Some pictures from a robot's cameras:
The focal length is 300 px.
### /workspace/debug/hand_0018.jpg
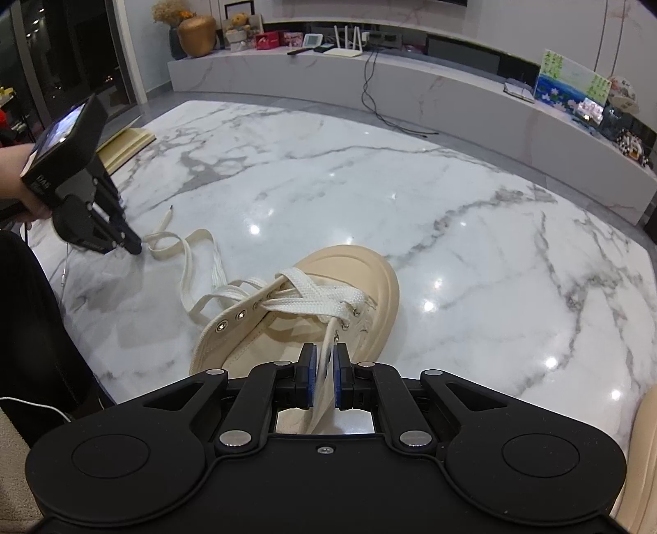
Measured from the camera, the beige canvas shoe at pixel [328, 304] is 7.6 inches away.
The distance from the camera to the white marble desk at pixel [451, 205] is 14.8 inches.
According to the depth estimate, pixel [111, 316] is 11.1 inches from the camera.
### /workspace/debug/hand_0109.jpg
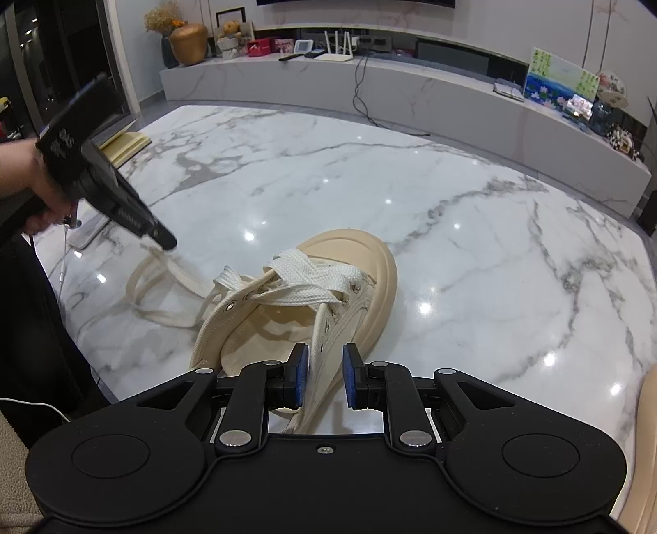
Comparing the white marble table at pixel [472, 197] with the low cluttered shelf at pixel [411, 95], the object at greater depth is the low cluttered shelf.
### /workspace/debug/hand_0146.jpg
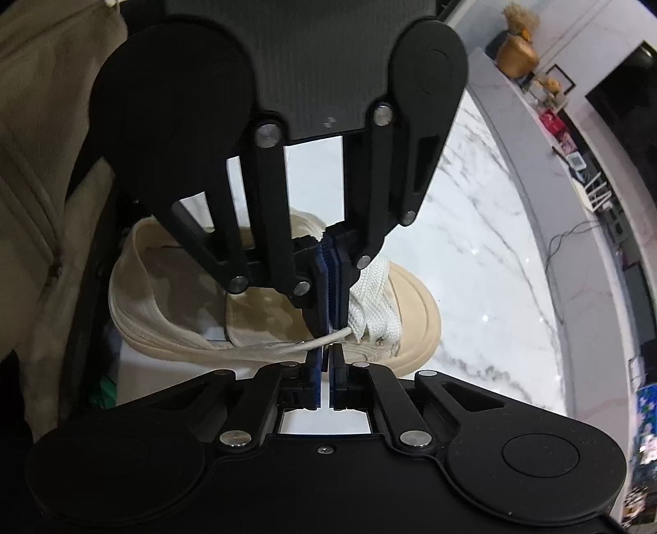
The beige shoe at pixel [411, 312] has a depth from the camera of 8.5 inches.
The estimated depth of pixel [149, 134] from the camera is 2.3 inches.
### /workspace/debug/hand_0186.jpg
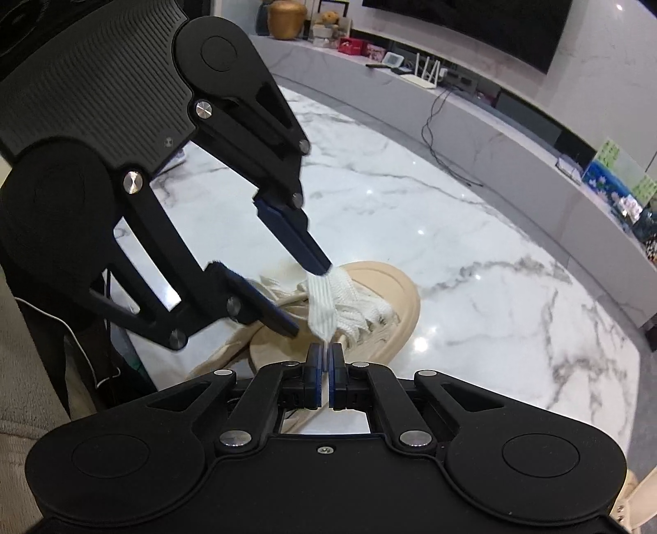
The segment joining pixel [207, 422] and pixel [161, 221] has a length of 2.5 inches.
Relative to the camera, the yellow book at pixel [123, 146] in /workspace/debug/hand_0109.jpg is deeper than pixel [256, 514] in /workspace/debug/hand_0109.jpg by 18.8 inches.
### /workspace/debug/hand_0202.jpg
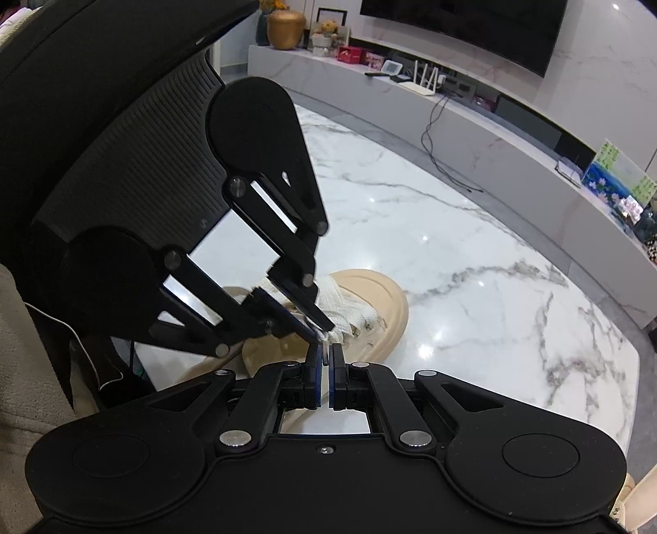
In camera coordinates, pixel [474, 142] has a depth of 51.8 inches.
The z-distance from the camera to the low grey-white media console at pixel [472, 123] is 50.0 inches.
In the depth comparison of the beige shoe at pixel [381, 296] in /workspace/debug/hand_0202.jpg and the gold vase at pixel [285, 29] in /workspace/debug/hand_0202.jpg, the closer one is the beige shoe.
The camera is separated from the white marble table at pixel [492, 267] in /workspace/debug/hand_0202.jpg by 16.5 inches.
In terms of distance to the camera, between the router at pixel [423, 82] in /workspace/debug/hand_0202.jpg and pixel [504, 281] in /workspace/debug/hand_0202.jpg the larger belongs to the router at pixel [423, 82] in /workspace/debug/hand_0202.jpg.
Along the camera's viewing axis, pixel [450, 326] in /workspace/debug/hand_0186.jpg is 12.8 inches out.
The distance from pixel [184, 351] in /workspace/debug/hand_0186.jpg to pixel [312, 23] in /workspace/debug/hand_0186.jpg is 95.5 inches.
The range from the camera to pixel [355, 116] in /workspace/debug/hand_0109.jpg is 59.0 inches.
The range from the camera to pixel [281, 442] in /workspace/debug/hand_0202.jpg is 2.2 inches.
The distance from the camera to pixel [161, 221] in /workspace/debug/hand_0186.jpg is 3.5 inches.
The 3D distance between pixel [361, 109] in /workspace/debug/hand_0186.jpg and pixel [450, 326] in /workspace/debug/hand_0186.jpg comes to 68.8 inches.
